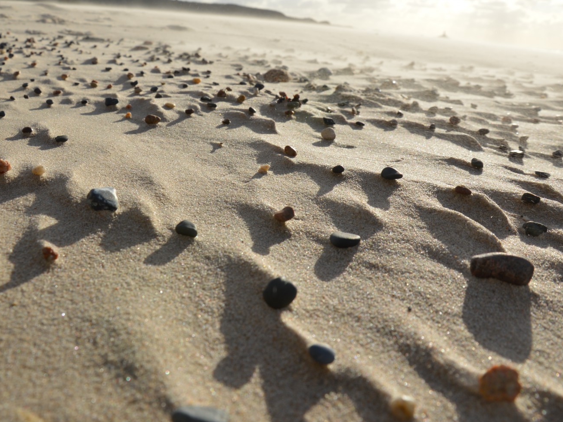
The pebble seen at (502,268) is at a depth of 0.230m.
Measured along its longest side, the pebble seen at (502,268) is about 0.030m.
